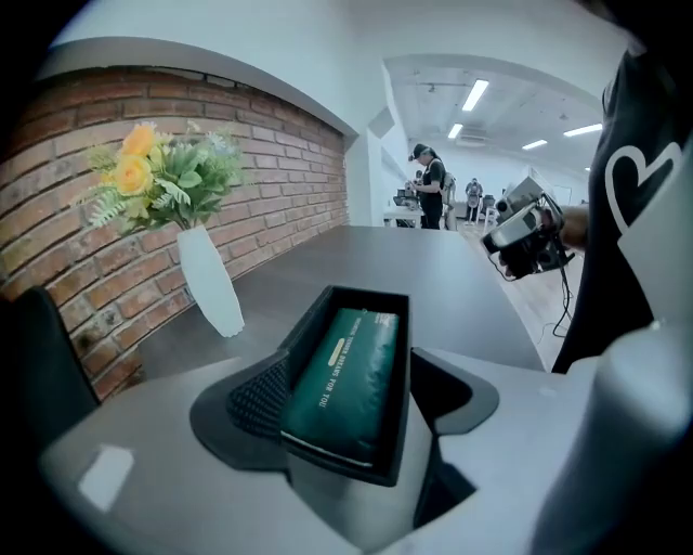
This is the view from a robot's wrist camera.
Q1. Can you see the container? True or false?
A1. True

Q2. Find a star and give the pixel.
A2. No star in view

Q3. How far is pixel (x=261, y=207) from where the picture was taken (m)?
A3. 0.537 meters

